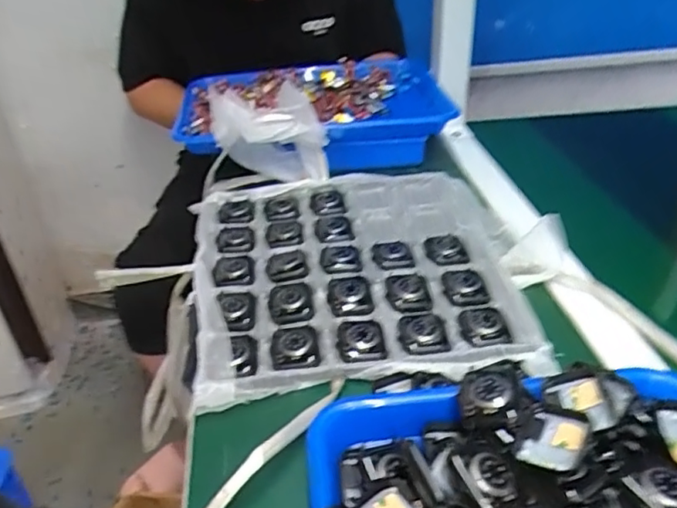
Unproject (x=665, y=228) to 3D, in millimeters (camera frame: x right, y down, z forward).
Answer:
(542, -42, 975)

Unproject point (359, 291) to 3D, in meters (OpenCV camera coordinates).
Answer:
(0.018, 0.032, 0.499)

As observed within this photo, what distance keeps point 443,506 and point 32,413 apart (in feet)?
4.334

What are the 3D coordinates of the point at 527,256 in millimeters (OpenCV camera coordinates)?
(165, 2, 514)

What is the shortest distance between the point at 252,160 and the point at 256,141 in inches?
1.18

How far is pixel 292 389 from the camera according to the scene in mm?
425

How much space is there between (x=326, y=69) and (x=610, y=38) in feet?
3.265

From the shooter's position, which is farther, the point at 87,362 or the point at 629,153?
the point at 87,362

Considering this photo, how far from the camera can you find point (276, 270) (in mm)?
532

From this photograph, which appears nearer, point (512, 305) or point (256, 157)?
point (512, 305)

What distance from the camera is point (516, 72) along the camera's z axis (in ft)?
4.474

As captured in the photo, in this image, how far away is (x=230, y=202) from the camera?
65.0cm

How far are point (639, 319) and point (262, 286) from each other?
1.019 feet

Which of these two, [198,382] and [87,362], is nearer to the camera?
[198,382]

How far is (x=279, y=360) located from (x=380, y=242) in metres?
0.172

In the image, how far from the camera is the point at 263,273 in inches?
21.02

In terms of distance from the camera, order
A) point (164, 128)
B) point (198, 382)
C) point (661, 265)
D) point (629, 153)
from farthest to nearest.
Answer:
point (164, 128), point (661, 265), point (629, 153), point (198, 382)

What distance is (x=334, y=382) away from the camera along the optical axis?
427mm

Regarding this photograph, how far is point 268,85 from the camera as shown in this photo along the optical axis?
2.662 feet

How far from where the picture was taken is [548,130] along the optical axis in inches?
34.57

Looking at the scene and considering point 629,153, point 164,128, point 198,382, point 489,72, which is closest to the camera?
point 198,382

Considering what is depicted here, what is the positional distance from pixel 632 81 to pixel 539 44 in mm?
315

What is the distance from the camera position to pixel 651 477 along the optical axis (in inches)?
12.29
